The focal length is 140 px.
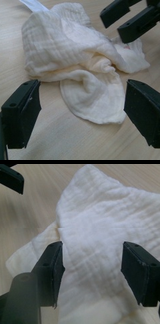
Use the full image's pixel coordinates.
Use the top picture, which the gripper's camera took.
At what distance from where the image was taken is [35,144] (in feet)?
0.41

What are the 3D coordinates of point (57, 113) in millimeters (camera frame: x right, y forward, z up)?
(-24, 148, -35)

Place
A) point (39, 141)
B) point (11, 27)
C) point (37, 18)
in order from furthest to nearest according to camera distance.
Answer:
point (11, 27) → point (37, 18) → point (39, 141)

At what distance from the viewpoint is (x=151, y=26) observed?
164 mm

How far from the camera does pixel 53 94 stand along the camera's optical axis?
163 mm

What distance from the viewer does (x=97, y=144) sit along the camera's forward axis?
138 millimetres

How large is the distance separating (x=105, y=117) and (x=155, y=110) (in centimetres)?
8.9

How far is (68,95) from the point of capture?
0.16m

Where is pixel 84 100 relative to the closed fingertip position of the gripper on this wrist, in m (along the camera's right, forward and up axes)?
(0.003, 0.047, -0.016)

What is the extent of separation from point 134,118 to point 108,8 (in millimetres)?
155

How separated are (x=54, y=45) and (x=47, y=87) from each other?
50 millimetres

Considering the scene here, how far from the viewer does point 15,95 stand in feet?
0.24

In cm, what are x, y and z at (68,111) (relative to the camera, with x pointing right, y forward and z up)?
(-1.2, 15.3, -3.4)

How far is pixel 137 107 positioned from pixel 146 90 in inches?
0.43

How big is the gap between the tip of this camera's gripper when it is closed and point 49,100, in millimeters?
58

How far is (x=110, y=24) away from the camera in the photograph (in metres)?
0.20

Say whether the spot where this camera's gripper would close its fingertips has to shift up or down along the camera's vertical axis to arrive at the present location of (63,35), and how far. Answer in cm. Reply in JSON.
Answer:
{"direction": "up", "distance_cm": 5.5}

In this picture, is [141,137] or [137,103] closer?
[137,103]

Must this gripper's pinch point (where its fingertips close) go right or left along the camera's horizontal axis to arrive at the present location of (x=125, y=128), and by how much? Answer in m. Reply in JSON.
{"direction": "right", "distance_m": 0.046}

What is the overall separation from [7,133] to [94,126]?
0.328ft

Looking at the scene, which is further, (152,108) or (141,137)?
(141,137)

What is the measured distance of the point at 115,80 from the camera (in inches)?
7.57

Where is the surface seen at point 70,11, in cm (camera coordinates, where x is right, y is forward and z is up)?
(-1.5, 21.8, 10.4)

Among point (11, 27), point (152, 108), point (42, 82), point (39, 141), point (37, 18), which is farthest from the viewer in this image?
point (11, 27)

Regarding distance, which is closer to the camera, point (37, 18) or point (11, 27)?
point (37, 18)

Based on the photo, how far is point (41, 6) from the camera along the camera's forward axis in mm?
284

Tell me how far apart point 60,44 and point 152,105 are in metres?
0.11
